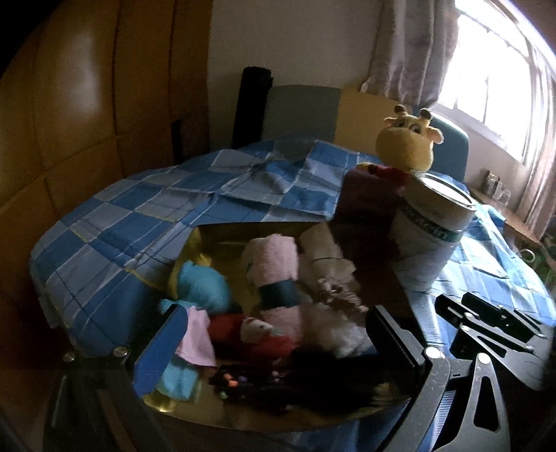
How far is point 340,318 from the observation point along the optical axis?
198mm

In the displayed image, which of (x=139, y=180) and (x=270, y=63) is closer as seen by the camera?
(x=139, y=180)

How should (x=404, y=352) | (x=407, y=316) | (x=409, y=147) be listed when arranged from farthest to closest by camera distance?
(x=409, y=147), (x=407, y=316), (x=404, y=352)

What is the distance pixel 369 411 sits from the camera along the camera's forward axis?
152 millimetres

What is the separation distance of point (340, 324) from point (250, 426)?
0.138 metres

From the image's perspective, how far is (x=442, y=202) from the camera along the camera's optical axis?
0.214m

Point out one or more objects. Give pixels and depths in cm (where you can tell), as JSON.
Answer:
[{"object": "blue band", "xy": [279, 294]}, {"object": "yellow giraffe plush", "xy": [410, 142], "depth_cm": 26.9}, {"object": "dark maroon box", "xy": [368, 198], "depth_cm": 33.6}, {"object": "tall white tin", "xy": [431, 236], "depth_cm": 24.2}, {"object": "open cardboard box", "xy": [222, 233], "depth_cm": 34.4}, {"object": "beige cloth", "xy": [323, 250], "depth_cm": 28.6}]

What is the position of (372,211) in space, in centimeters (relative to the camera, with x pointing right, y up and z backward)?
(16.8, 5.4, -34.0)

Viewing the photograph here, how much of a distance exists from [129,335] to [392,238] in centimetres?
41.2

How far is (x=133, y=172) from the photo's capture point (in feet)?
2.703

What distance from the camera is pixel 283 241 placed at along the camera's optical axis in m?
0.237

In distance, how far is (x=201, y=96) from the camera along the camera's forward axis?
3.662 feet

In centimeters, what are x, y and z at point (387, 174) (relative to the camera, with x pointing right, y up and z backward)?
(21.9, 13.3, -36.2)

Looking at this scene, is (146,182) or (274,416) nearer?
(274,416)

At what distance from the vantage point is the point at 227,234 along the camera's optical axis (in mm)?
346

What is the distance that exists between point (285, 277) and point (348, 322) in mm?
81

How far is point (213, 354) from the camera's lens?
0.186 metres

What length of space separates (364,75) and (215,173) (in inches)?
40.88
